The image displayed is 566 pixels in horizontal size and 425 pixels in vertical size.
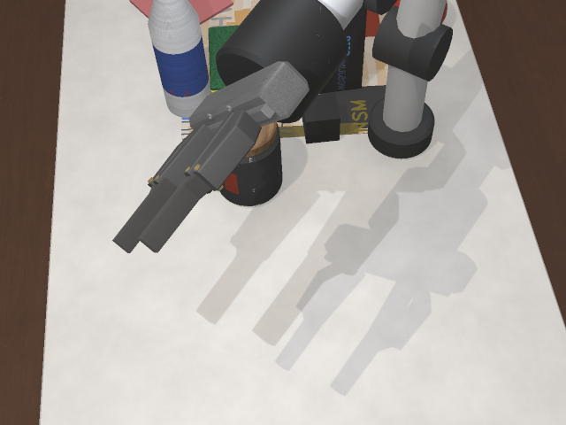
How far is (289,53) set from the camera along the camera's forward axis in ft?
1.711

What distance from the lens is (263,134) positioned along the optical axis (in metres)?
0.857

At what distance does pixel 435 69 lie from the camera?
85.9 centimetres

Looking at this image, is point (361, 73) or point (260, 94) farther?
point (361, 73)

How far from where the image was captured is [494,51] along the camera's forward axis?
2.194m

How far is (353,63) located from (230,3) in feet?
0.786

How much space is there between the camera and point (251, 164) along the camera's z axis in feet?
2.835

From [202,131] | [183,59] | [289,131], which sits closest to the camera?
[202,131]

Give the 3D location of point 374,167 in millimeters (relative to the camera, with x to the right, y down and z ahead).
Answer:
(112, -55, 964)

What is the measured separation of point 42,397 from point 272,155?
35.4 centimetres

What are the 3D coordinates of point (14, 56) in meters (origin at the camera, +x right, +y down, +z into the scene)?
(-0.768, -0.447, 2.249)

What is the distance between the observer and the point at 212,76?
39.91 inches

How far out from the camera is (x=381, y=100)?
0.976 m

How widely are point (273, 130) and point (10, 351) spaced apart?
1143mm

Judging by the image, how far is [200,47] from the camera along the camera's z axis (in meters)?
0.939

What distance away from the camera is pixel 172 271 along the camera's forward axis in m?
0.895

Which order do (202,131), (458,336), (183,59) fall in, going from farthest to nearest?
(183,59) → (458,336) → (202,131)

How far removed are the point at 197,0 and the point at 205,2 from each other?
1.2cm

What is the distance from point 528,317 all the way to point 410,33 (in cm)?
32.9

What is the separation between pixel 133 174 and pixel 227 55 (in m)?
0.466

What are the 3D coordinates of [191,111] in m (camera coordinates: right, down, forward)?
(-0.117, -0.130, 1.007)

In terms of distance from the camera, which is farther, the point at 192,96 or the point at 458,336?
the point at 192,96
